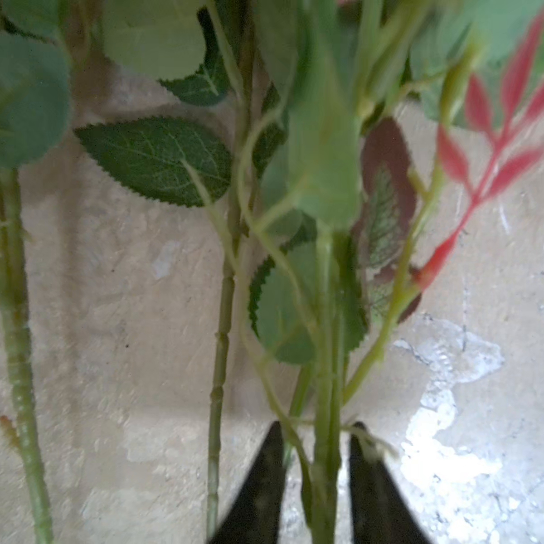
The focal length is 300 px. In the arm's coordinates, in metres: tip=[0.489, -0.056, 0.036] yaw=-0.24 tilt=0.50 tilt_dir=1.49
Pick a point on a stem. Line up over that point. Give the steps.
Stem: pixel (247, 46)
Where the gripper would land: (317, 441)
Gap right in the picture: about -0.025 m
Gap up in the picture: about 0.125 m
Picture right, in the arm's axes = (cos(yaw), sin(yaw)) = (cos(-0.24), sin(-0.24)) = (0.971, -0.238)
Picture up, in the arm's axes = (-sin(yaw), cos(yaw)) = (0.238, 0.971)
Move = gap right * picture right + gap up * picture up = -0.025 * (0.971, -0.238) + 0.125 * (0.238, 0.971) = (0.005, 0.127) m
Goal = tip + move = (0.489, -0.056) + (0.005, 0.127) = (0.494, 0.071) m
Length of the move = sqrt(0.005^2 + 0.127^2) = 0.127 m
Lined up already (within 0.02 m)? 0.127 >= 0.02, so no
